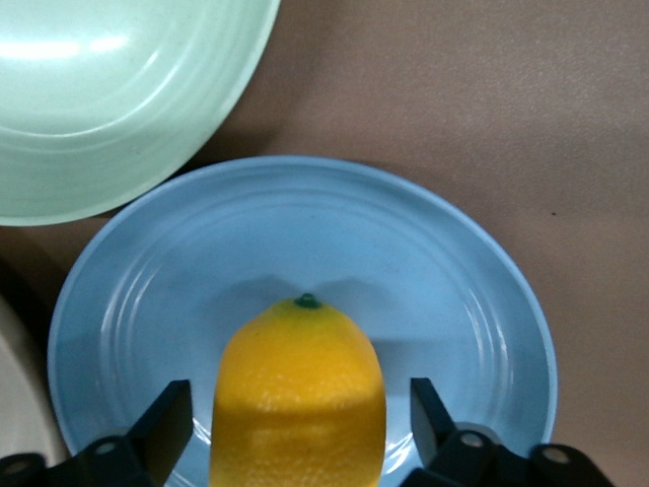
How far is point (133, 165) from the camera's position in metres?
0.131

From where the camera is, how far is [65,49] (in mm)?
135

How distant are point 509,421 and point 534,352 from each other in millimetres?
34

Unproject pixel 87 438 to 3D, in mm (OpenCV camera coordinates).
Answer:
(-101, 81, 163)

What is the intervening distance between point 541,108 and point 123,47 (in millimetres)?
147

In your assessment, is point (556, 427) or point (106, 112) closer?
point (106, 112)

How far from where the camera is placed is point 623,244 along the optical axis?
5.96 inches

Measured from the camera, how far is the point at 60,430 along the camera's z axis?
160 millimetres

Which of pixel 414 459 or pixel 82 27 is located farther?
pixel 414 459

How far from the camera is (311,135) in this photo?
0.478 feet

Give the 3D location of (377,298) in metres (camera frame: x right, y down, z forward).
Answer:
(0.020, 0.021, 0.154)

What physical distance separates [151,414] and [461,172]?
0.445 ft

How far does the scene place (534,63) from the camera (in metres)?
0.135

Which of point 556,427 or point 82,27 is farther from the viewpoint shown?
point 556,427

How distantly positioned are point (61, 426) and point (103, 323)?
0.046 meters

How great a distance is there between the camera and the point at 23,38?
0.134 metres

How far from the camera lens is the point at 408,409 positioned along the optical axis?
0.170 meters

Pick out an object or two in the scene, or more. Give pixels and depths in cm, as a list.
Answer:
- yellow-orange lemon [300,392]: 11.2 cm
- blue plate [456,285]: 14.4 cm
